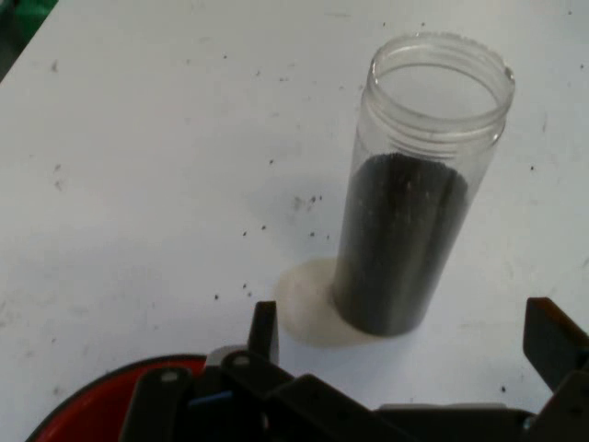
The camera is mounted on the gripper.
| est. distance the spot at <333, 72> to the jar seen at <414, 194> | 314 millimetres |
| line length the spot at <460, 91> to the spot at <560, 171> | 257 millimetres |
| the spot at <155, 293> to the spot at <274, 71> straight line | 259 millimetres |
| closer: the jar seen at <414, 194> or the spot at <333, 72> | the jar seen at <414, 194> |
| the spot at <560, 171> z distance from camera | 455 millimetres |
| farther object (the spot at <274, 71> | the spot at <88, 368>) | the spot at <274, 71> |
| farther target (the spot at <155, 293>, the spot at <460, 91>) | the spot at <155, 293> |
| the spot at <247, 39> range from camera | 567 millimetres |
